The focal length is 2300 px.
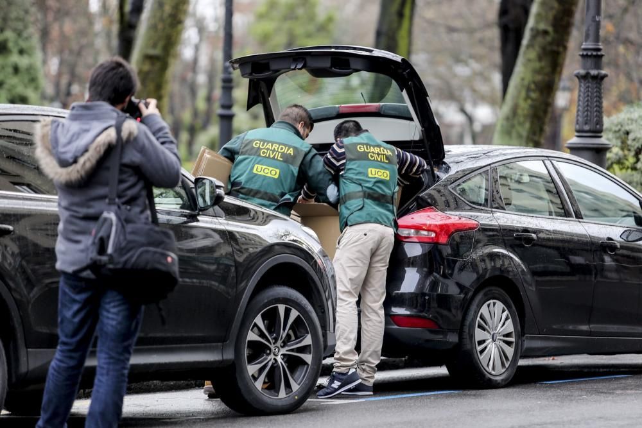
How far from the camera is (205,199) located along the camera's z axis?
41.9 ft

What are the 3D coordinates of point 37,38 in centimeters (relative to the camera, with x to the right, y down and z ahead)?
(-883, -548, 7156)

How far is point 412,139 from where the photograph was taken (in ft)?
54.7

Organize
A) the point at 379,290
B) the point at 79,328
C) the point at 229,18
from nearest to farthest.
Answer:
the point at 79,328
the point at 379,290
the point at 229,18

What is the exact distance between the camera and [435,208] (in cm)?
1541

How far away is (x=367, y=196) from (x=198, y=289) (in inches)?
117

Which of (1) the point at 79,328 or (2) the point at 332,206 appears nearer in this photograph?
(1) the point at 79,328

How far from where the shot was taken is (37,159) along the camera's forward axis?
36.0ft

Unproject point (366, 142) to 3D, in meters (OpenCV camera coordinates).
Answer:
(0.31, -0.48, 15.55)

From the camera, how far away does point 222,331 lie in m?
13.0

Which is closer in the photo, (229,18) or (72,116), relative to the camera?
(72,116)

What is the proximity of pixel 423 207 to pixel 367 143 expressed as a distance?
0.58m

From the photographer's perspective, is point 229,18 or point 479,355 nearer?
point 479,355

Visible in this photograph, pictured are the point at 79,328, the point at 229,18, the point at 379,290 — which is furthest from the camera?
the point at 229,18

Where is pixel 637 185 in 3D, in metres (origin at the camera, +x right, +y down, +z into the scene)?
(3.60, -0.32, 26.09)

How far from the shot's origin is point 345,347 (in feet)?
50.5

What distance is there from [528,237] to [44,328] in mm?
5789

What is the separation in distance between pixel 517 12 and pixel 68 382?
30814 millimetres

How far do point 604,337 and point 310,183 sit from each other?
114 inches

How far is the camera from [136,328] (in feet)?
33.6

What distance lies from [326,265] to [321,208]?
252cm

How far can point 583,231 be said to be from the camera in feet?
55.8

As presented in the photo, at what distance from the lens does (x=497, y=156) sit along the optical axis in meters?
16.5
